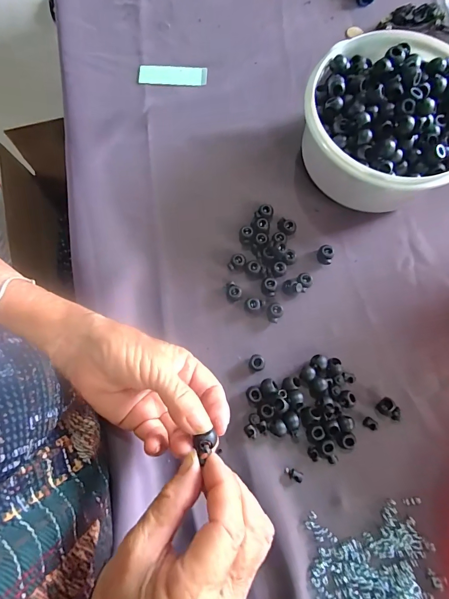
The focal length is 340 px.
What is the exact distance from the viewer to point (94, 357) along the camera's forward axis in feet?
0.77

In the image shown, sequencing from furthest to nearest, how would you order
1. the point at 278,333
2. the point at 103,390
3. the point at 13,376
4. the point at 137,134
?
the point at 137,134, the point at 278,333, the point at 103,390, the point at 13,376

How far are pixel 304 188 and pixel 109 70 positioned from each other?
0.27 m

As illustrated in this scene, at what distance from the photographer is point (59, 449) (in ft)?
0.80

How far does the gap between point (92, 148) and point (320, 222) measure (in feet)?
0.85

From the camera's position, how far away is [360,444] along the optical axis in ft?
1.00

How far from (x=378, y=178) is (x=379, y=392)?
0.19m

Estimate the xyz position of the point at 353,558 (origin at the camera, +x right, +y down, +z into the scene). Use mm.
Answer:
(107, 215, 281)

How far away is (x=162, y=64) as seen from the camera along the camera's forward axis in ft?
1.33

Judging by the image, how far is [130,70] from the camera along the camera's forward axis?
397 mm

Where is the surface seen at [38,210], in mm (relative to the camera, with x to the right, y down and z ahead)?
(-386, -184, 700)

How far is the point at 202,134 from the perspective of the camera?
0.38m

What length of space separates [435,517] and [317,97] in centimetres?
38.4

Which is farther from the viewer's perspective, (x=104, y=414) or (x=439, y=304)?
(x=439, y=304)

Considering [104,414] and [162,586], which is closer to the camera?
[162,586]

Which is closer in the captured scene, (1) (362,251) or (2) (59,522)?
(2) (59,522)

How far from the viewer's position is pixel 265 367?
0.32 meters

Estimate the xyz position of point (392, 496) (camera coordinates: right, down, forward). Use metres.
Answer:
(0.146, 0.171, 0.294)

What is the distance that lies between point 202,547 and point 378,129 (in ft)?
1.06

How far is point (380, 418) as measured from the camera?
311 mm

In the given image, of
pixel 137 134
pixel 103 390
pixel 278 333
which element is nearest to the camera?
pixel 103 390

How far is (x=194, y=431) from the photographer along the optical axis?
0.21 meters

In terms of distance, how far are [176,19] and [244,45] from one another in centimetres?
9.6
